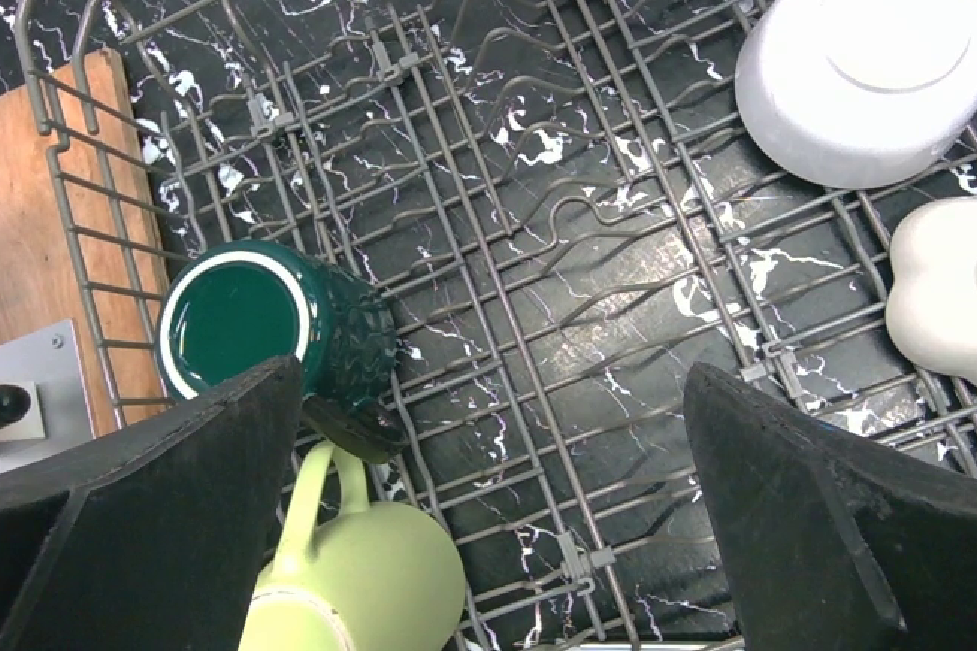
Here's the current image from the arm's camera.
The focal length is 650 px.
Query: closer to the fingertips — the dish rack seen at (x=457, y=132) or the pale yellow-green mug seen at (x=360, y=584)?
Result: the pale yellow-green mug
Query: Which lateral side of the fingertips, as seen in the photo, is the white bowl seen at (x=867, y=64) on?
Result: right
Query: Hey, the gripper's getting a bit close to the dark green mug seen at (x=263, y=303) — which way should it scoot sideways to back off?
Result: right
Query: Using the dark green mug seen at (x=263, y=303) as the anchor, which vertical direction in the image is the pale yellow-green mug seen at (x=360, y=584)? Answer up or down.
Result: down
